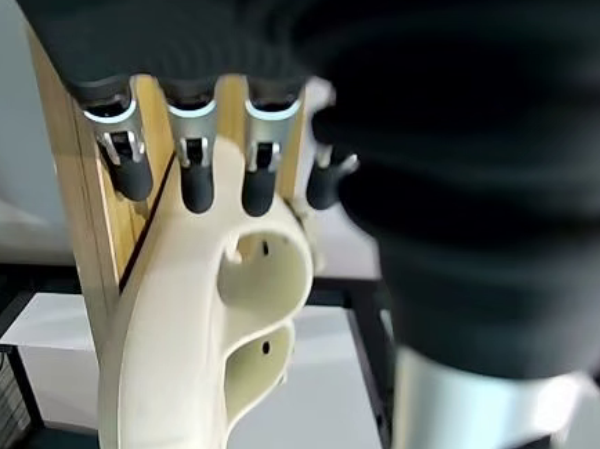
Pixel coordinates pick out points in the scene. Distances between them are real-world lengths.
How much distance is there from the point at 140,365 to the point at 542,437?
0.443 feet

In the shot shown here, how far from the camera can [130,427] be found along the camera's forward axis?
15.2cm

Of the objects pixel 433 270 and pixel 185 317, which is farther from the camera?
pixel 185 317

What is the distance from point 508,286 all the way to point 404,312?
0.055ft

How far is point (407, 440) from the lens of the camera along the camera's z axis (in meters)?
0.083

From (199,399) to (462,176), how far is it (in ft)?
0.482

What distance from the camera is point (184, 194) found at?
0.533 ft

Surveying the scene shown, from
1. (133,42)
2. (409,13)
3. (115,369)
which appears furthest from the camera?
(115,369)

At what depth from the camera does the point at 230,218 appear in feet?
0.633

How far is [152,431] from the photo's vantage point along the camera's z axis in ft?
0.507

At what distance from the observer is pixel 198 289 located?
17.7cm

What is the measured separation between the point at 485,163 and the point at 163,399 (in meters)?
0.149

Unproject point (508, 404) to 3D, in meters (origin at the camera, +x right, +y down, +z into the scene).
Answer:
(0.032, 0.028, 0.067)

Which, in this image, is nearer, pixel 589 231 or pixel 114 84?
pixel 589 231

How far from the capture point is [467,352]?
0.064 metres

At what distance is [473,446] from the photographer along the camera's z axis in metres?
0.074

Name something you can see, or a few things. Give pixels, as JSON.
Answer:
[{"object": "cream slipper", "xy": [202, 350]}]

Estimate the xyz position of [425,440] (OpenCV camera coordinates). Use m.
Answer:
(0.023, 0.040, 0.079)
